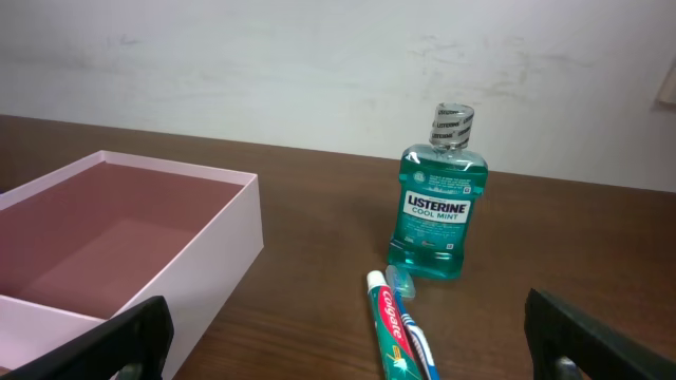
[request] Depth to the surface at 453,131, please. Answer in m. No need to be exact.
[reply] roughly 0.29 m
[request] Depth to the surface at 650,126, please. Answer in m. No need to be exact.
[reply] roughly 0.52 m
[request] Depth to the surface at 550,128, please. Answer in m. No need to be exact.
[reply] roughly 0.55 m
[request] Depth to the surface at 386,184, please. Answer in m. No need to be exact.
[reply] roughly 0.54 m
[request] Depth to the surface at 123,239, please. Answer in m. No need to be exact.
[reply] roughly 0.39 m
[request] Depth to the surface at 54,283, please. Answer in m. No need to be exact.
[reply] roughly 0.33 m
